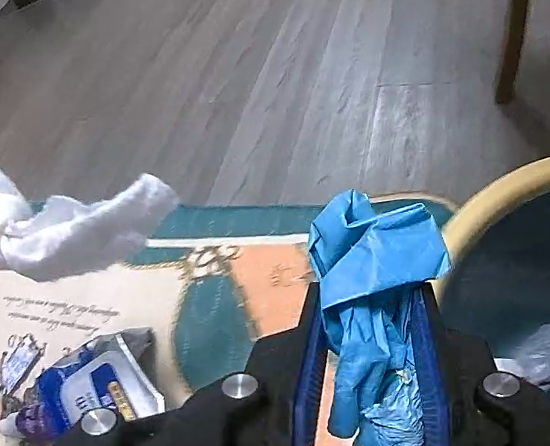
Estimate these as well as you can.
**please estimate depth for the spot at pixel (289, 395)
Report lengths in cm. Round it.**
8

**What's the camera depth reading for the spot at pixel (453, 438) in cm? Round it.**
7

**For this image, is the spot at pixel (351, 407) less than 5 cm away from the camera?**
no

